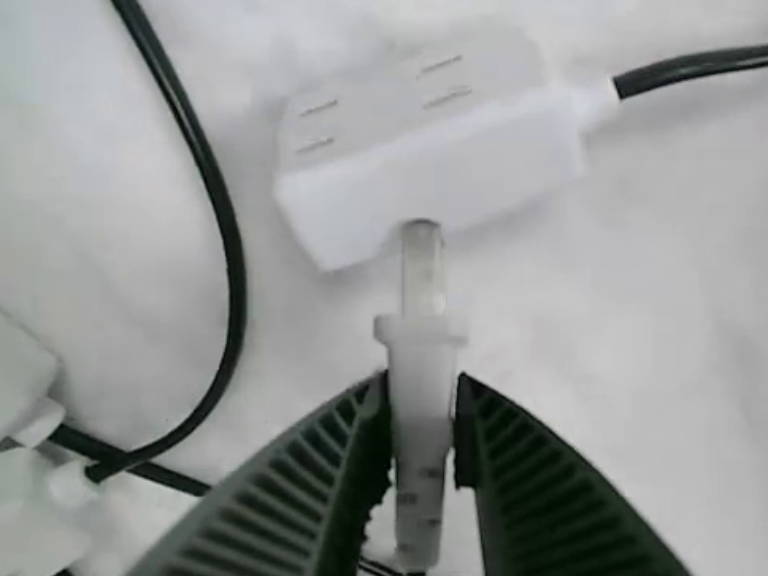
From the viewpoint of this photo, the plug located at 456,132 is 105 millimeters away.
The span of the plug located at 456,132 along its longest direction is 58 millimeters.
